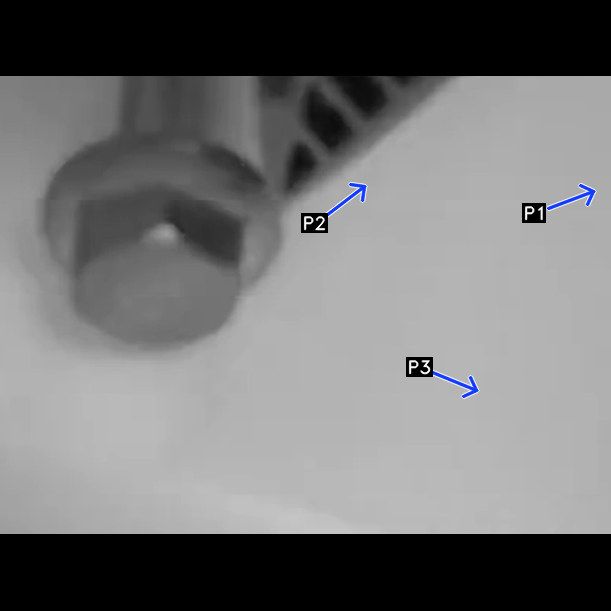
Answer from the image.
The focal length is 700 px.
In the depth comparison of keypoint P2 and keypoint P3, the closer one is keypoint P2.
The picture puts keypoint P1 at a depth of 148 millimetres.
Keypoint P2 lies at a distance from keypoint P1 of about 46 millimetres.
